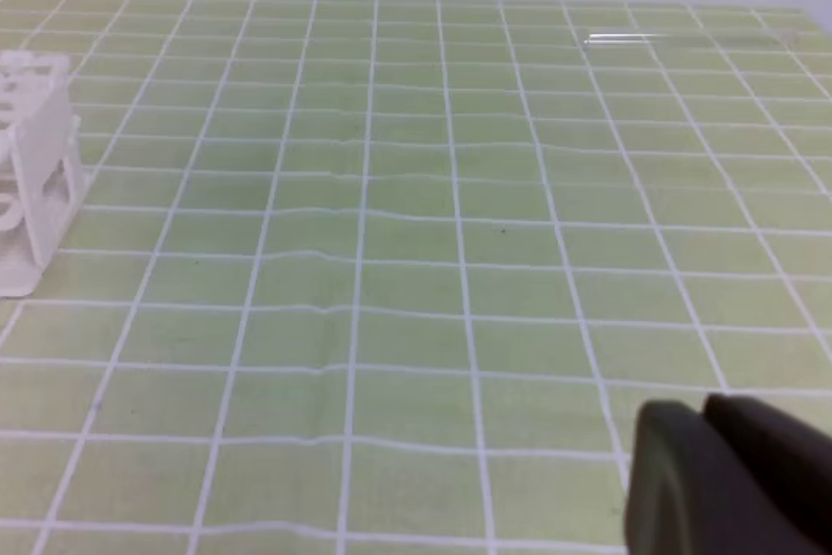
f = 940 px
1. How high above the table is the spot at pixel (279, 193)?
0.0 centimeters
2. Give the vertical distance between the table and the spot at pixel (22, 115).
6.7 centimeters
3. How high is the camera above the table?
24.0 centimeters
